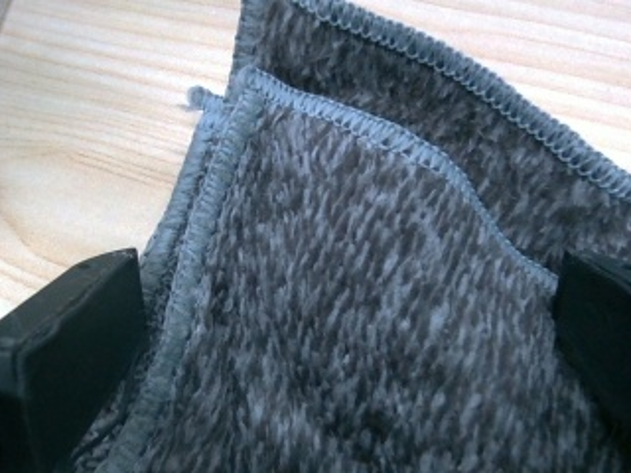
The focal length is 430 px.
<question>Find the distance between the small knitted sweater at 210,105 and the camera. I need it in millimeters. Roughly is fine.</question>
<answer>There isn't a small knitted sweater in this view.</answer>
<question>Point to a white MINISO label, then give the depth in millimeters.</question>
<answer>I can't find the white MINISO label in this picture.</answer>
<question>Please report the distance between the lens and the folded grey cloth at 363,296. I need it in millimeters. Roughly is fine.</question>
<answer>77 millimeters</answer>
<question>What's the camera's distance to pixel 290,438 (millimeters)? Roughly is fine.</question>
<answer>72 millimeters</answer>
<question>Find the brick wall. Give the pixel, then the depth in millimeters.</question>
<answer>I can't find the brick wall in this picture.</answer>
<question>Need depth of pixel 135,387 from the camera. I need it in millimeters. Roughly is fine.</question>
<answer>76 millimeters</answer>
